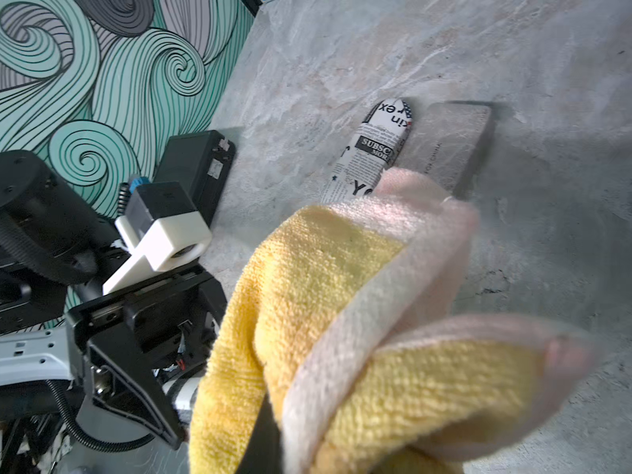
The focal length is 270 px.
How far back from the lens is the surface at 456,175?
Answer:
Roughly 27.3 centimeters.
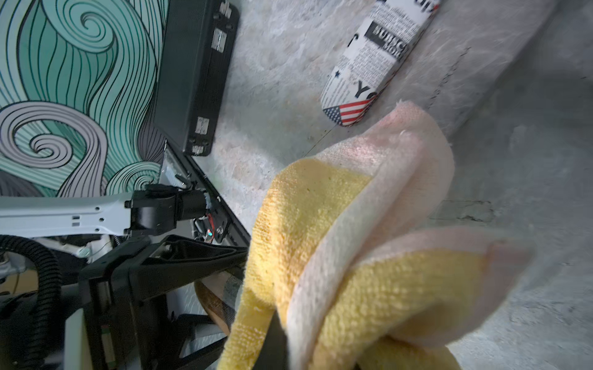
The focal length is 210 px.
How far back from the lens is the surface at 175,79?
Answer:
Roughly 47.3 centimeters.
